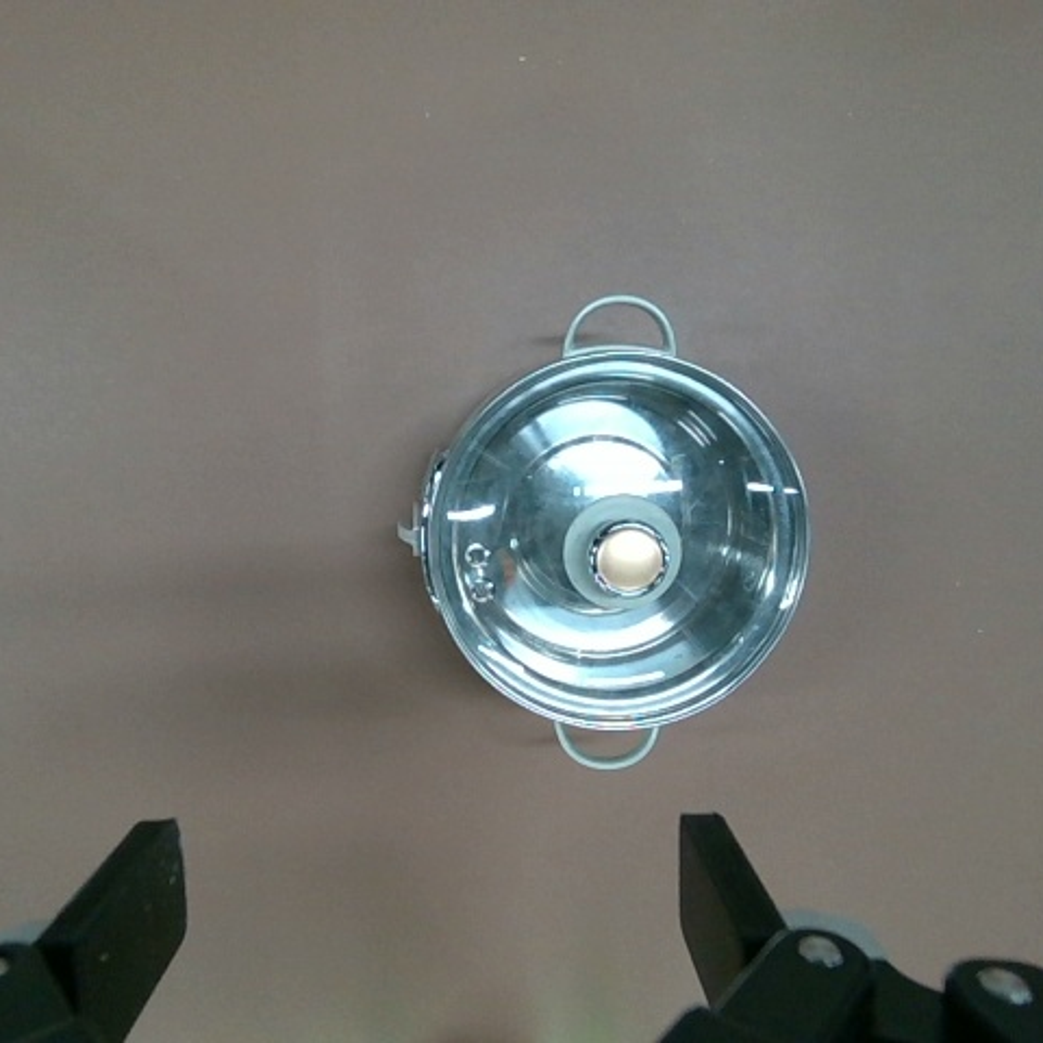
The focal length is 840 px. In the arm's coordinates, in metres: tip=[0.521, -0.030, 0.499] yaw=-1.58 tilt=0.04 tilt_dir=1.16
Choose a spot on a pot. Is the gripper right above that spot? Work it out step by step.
Pot: pixel (609, 537)
Going straight down, the gripper lands at: (490, 545)
Error right in the image ≈ 0.073 m
Error up in the image ≈ 0.019 m
Image right, in the arm's axes = (cos(yaw), sin(yaw)) = (cos(-1.58), sin(-1.58)) = (-0.009, -1.000)
Image up, in the arm's axes = (-sin(yaw), cos(yaw)) = (1.000, -0.009)
Move = error right × image right + error up × image up = 0.073 × (-0.009, -1.000) + 0.019 × (1.000, -0.009) = (0.018, -0.073) m
Target = tip + move = (0.521, -0.030) + (0.018, -0.073) = (0.539, -0.103) m
Length of the move = √(0.018² + (-0.073)²) = 0.075 m
Lined up (within 0.02 m)? 0.075 ≥ 0.02, so no
